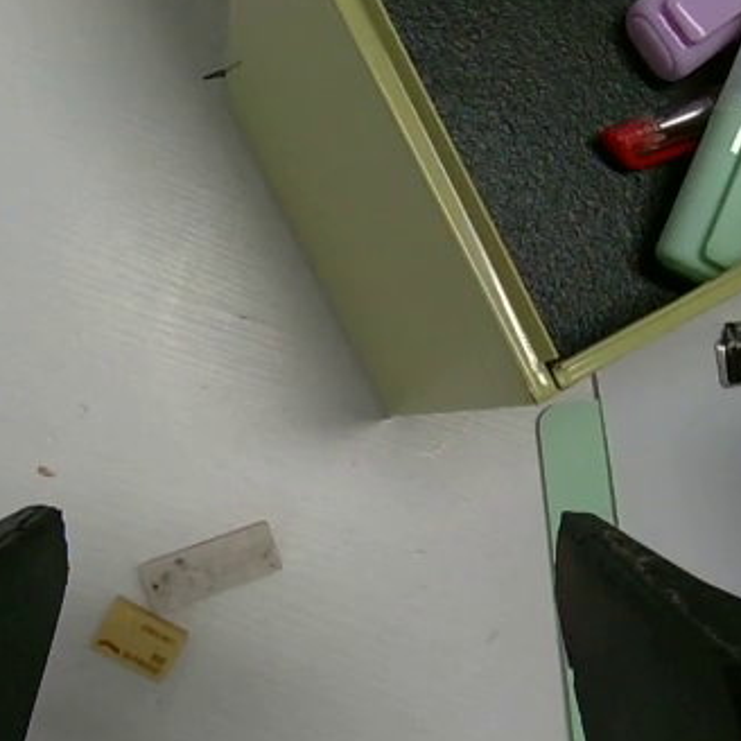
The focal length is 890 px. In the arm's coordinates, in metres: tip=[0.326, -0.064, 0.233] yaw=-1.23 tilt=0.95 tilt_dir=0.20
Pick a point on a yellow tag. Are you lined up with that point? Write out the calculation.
Yellow tag: at (145, 642)
Where the gripper would land if it went straight down: (223, 497)
Offset right in the image ≈ -0.031 m
Offset up in the image ≈ -0.057 m
Image right, in the arm's axes = (cos(yaw), sin(yaw)) = (cos(-1.23), sin(-1.23)) = (0.334, -0.942)
Image up, in the arm's axes = (-sin(yaw), cos(yaw)) = (0.942, 0.334)
Move = offset right × image right + offset up × image up = -0.031 × (0.334, -0.942) + (-0.057) × (0.942, 0.334) = (-0.064, 0.010) m
Target = tip + move = (0.326, -0.064) + (-0.064, 0.010) = (0.262, -0.054) m
Distance to move = √((-0.064)² + 0.010²) = 0.065 m
Lined up (within 0.02 m)? 0.065 ≥ 0.02, so no
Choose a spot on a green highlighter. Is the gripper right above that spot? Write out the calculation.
Green highlighter: at (728, 195)
Where the gripper would land if it went straight down: (223, 497)
Offset right in the image ≈ 0.112 m
Offset up in the image ≈ 0.078 m
Image right, in the arm's axes = (cos(yaw), sin(yaw)) = (cos(-1.23), sin(-1.23)) = (0.334, -0.942)
Image up, in the arm's axes = (-sin(yaw), cos(yaw)) = (0.942, 0.334)
Move = offset right × image right + offset up × image up = 0.112 × (0.334, -0.942) + 0.078 × (0.942, 0.334) = (0.111, -0.079) m
Target = tip + move = (0.326, -0.064) + (0.111, -0.079) = (0.437, -0.143) m
Distance to move = √(0.111² + (-0.079)²) = 0.136 m
Lined up (within 0.02 m)? 0.136 ≥ 0.02, so no
